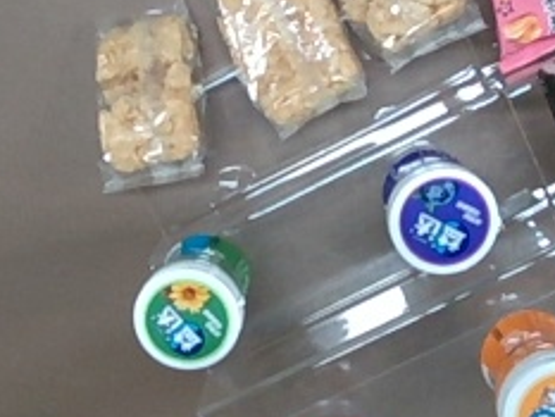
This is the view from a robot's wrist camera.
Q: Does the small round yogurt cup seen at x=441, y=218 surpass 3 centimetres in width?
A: yes
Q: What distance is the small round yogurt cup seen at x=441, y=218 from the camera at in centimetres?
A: roughly 46 centimetres
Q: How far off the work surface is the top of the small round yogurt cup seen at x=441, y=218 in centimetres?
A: roughly 17 centimetres
